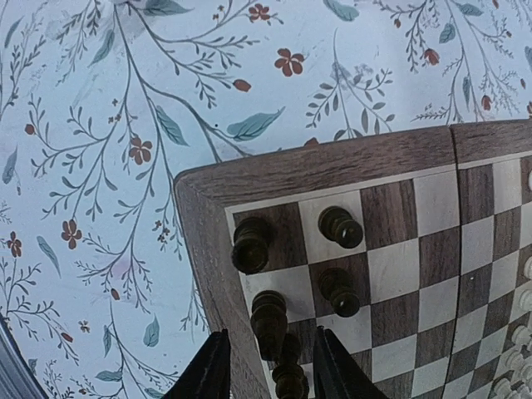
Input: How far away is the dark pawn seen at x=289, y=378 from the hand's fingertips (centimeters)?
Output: 3.3
